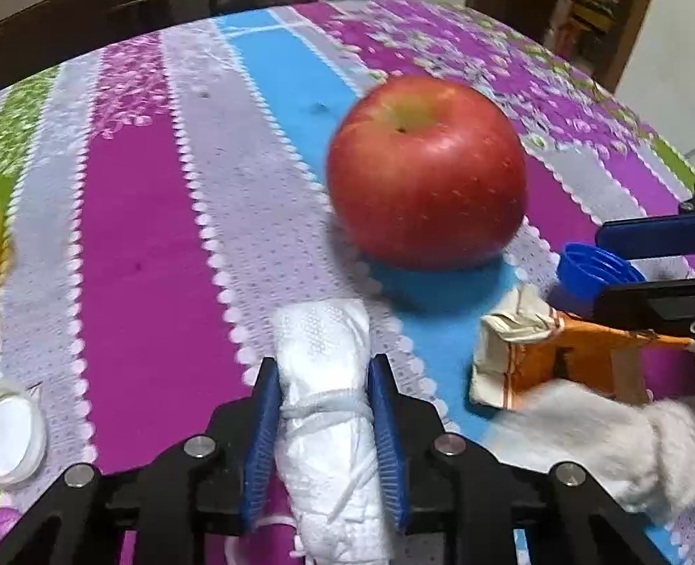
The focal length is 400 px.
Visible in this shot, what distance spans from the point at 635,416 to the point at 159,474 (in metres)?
0.12

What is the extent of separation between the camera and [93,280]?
0.455 ft

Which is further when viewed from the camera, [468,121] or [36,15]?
[36,15]

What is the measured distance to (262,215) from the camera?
6.49 inches

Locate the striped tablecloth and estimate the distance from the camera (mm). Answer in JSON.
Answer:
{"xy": [152, 247], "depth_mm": 151}

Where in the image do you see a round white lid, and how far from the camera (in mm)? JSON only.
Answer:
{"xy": [4, 431], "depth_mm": 97}

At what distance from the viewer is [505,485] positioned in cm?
6.2

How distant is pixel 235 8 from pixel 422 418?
167.8 centimetres

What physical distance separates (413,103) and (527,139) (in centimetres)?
14.3

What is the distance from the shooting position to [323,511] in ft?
0.28

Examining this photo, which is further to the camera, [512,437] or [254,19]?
[254,19]

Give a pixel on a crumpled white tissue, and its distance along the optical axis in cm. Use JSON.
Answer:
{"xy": [618, 443], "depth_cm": 8.5}

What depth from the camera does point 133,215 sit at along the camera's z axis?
0.526 ft

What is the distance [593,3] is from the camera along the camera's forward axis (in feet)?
6.14

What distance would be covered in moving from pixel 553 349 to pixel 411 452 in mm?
57

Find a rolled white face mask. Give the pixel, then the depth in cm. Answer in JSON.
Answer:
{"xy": [323, 338], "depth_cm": 11.0}

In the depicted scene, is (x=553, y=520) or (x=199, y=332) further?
(x=199, y=332)

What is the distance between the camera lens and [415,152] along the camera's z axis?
0.11 m

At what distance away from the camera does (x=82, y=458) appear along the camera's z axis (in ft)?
0.33

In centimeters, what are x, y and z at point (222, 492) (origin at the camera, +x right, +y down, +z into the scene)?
(-2.3, 3.9, 6.4)

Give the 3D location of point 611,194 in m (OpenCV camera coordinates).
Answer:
(0.159, -0.052, 0.200)

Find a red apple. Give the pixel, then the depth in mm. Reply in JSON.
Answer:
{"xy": [427, 181], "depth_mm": 112}
